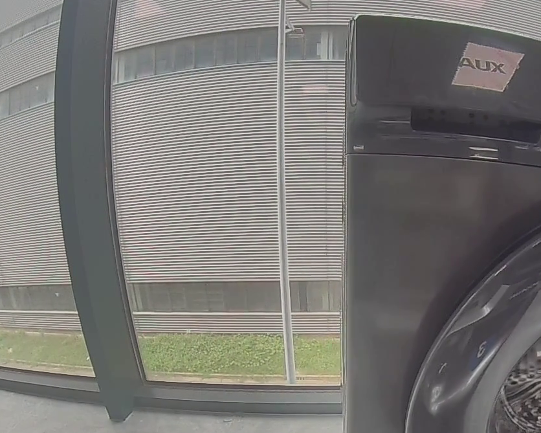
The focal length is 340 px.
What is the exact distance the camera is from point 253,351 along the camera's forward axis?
1.01m

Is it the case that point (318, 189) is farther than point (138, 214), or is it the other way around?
point (138, 214)

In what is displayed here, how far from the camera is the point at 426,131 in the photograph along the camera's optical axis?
0.25 metres

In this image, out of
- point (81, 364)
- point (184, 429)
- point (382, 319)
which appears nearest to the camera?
point (382, 319)

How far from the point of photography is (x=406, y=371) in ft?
0.89

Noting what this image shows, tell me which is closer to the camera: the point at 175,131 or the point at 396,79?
the point at 396,79

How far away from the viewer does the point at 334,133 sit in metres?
0.90

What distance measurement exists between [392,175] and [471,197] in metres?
0.07

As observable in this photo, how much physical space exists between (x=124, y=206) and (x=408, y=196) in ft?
3.16

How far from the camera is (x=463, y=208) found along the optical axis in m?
0.25

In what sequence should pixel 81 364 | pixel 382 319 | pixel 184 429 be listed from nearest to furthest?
pixel 382 319 → pixel 184 429 → pixel 81 364

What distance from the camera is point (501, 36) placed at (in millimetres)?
237

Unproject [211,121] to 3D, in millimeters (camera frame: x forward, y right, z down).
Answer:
(970, -168, -266)

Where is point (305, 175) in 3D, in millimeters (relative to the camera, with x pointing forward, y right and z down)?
(927, 93, -112)

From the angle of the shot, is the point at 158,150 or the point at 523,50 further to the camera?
the point at 158,150

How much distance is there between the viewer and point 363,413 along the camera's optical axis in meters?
0.28

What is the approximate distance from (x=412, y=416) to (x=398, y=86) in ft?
0.93

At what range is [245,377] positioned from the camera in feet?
3.37

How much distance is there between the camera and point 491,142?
9.49 inches

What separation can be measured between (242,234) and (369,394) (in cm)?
72.6

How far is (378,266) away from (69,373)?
1394mm

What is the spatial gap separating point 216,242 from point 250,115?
365 mm

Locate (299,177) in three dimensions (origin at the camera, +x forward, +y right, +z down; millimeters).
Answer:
(931, 77, -106)
